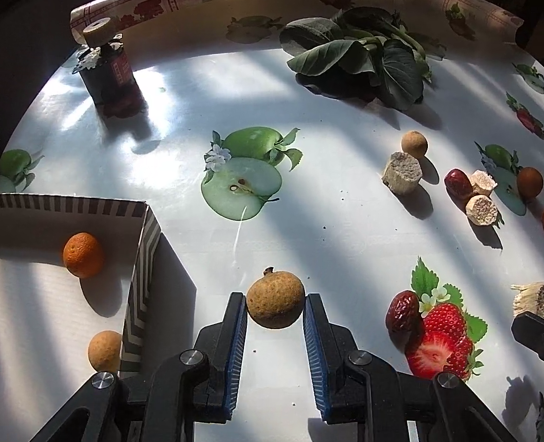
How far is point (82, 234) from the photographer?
0.171 metres

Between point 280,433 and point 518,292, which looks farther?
point 518,292

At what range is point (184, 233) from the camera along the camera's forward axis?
202 millimetres

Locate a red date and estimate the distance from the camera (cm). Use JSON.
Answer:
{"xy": [403, 310], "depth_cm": 16.0}

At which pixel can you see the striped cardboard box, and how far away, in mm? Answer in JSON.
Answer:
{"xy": [138, 255], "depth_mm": 156}

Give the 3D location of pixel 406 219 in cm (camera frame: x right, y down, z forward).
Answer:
(10.1, -0.2, 20.7)

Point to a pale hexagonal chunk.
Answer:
[530, 298]

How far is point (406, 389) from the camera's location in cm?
6.6

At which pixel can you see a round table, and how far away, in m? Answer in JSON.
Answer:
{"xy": [143, 150], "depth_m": 0.239}

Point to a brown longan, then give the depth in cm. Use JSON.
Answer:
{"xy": [275, 310], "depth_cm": 11.2}

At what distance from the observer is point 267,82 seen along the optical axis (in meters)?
0.282

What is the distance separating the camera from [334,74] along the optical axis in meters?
0.269

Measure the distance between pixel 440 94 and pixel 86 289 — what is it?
1.323 feet

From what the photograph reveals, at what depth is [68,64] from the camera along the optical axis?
0.310 m

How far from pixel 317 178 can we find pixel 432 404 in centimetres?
18.3

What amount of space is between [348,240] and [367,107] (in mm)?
148

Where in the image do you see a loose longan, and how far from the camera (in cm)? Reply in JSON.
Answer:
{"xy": [413, 145], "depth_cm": 21.8}

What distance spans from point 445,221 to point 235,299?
0.182 meters

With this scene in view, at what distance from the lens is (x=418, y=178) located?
20.3 centimetres

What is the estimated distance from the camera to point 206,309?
177 mm

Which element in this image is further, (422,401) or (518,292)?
(518,292)

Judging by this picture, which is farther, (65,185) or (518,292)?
(65,185)

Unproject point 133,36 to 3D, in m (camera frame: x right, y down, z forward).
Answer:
(-0.197, -0.266, 0.327)
